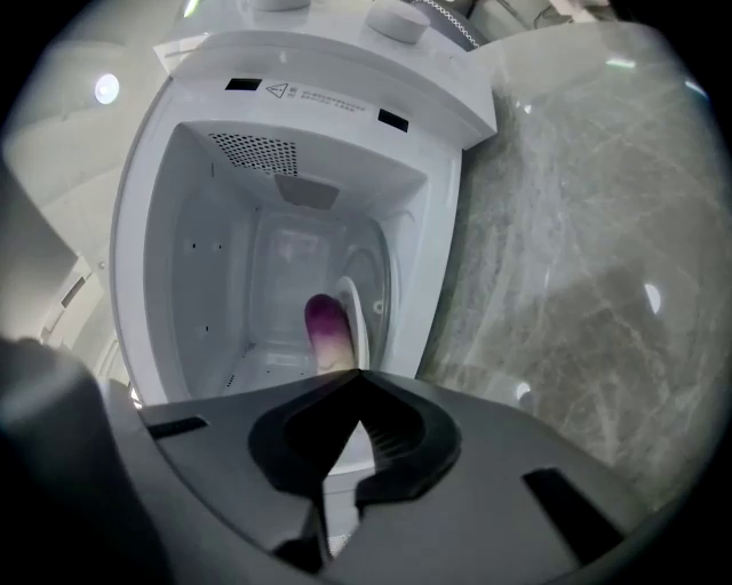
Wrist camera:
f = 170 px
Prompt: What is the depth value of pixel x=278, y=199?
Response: roughly 22.1 cm

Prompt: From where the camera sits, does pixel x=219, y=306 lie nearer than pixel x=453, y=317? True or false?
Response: false

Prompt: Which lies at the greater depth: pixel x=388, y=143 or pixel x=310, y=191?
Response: pixel x=310, y=191

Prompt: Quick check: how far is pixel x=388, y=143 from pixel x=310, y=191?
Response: roughly 11.8 cm

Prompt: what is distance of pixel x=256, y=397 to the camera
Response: roughly 6.2 cm

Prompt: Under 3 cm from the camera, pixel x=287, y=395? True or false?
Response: false

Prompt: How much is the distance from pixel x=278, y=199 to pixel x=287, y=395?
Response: roughly 25.5 cm

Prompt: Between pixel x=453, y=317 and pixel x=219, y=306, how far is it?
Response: roughly 30.2 cm

